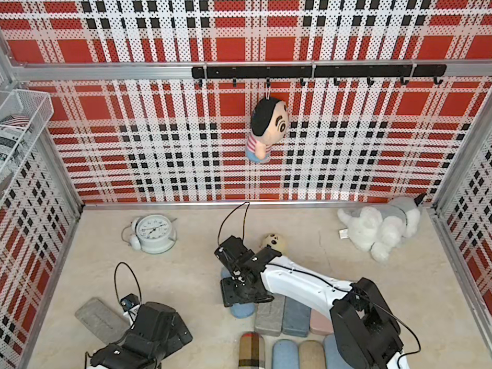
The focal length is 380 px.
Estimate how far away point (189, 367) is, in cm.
90.3
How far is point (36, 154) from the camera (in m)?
1.060
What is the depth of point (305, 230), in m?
1.168
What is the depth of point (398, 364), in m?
0.622
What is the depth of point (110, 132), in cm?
107.2
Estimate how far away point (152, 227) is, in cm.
112.9
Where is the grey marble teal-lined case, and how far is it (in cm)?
(104, 320), 94.6 cm
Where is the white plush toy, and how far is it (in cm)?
(378, 230), 105.7 cm
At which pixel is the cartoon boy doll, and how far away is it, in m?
(269, 114), 0.921 m
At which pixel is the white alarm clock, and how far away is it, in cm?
(147, 233), 111.0 cm
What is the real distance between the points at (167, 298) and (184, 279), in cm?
7.7
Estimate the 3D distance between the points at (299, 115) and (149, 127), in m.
0.415
